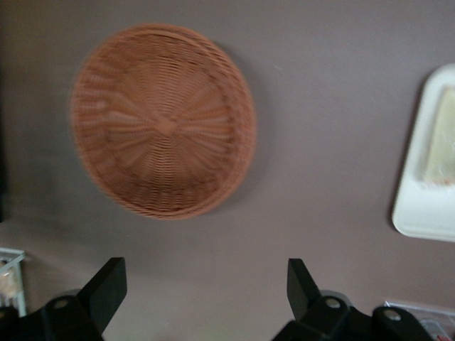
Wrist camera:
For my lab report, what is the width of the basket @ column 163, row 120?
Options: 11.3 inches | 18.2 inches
11.3 inches
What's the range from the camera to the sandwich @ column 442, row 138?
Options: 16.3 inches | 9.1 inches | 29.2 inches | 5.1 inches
16.3 inches
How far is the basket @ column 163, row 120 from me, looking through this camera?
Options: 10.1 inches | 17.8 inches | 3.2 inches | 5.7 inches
17.8 inches
